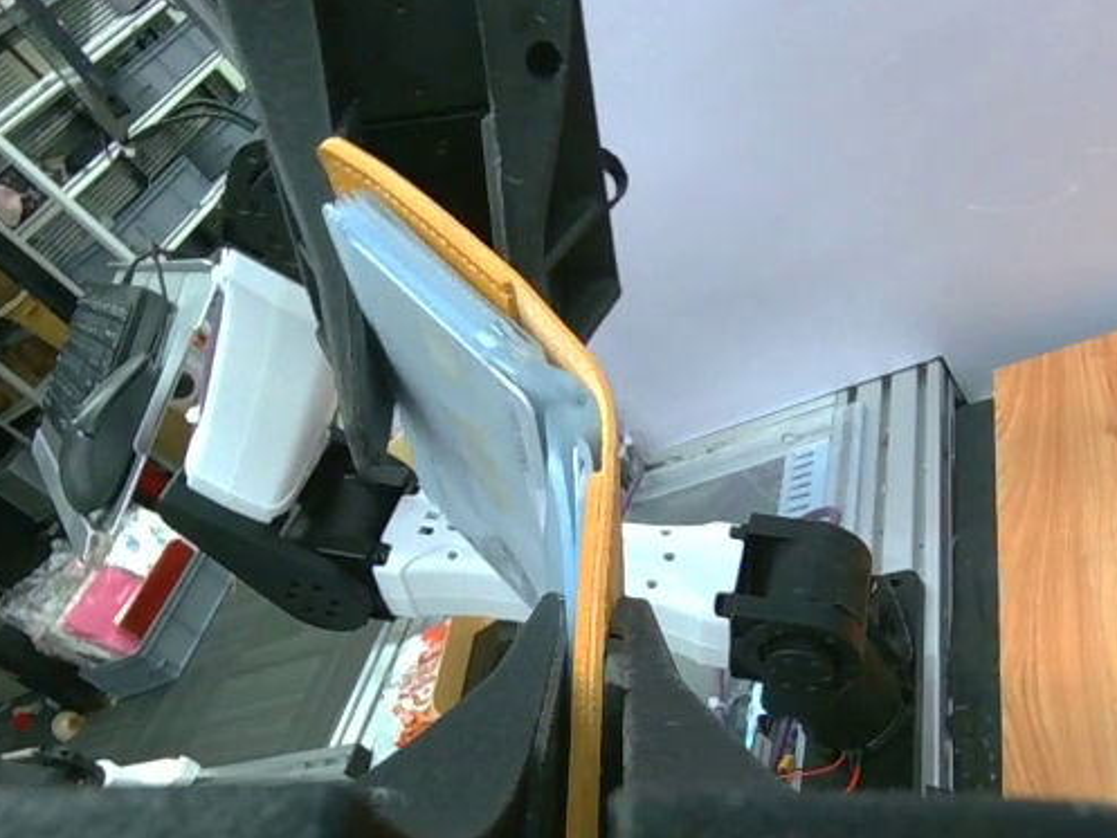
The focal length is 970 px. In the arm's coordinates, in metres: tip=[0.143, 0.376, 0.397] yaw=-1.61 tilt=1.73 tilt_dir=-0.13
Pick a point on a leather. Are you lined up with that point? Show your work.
Leather: pixel (353, 169)
Where the gripper would land if it went straight down: below the image
Gap right in the image ≈ -0.016 m
Gap up in the image ≈ 0.065 m
Image right, in the arm's axes = (cos(yaw), sin(yaw)) = (cos(-1.61), sin(-1.61)) = (-0.039, -0.999)
Image up, in the arm's axes = (-sin(yaw), cos(yaw)) = (0.999, -0.039)
Move = gap right × image right + gap up × image up = -0.016 × (-0.039, -0.999) + 0.065 × (0.999, -0.039) = (0.066, 0.013) m
Target = tip + move = (0.143, 0.376) + (0.066, 0.013) = (0.209, 0.389) m
Length of the move = √(0.066² + 0.013²) = 0.067 m
Lined up (within 0.02 m)? 0.067 ≥ 0.02, so no
